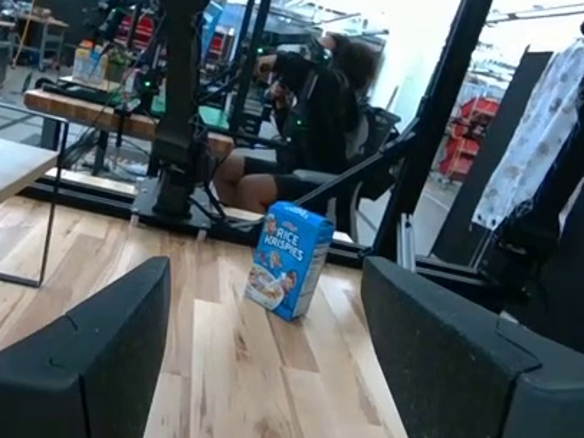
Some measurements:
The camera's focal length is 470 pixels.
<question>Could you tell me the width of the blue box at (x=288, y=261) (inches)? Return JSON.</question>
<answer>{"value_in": 3}</answer>
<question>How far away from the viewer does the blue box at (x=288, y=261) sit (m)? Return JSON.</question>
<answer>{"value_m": 0.55}</answer>
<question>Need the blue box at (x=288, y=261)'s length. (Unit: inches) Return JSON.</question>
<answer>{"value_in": 5}</answer>
